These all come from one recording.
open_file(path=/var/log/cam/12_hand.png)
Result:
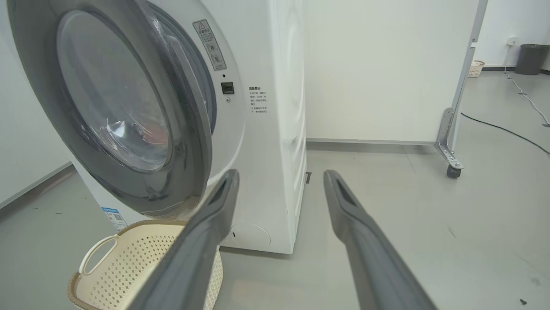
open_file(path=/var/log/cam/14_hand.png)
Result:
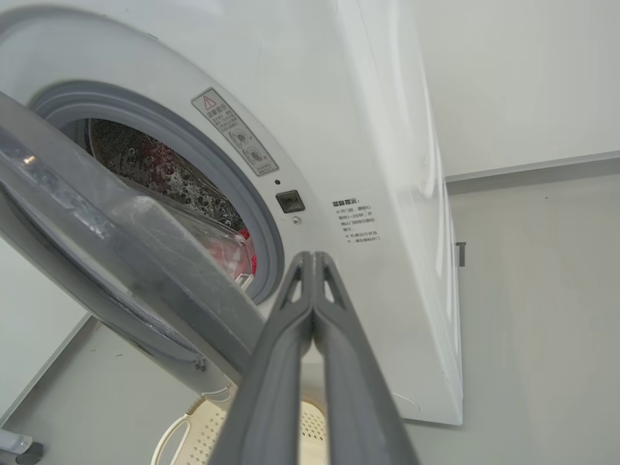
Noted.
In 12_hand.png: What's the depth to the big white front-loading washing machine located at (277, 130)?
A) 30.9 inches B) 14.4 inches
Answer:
B)
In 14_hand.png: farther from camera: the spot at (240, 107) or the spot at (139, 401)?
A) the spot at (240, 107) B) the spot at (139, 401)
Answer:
B)
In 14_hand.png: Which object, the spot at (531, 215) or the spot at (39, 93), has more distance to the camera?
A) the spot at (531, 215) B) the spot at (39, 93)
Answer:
A)
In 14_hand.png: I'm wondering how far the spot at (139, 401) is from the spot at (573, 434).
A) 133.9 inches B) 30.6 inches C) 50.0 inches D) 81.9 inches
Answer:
B)
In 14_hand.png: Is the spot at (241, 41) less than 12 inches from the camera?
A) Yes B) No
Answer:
A)
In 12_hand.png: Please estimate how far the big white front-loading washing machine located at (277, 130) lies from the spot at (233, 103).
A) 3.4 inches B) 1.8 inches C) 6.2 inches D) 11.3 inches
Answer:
A)
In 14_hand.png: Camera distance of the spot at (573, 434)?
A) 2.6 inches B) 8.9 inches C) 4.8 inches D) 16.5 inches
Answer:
D)
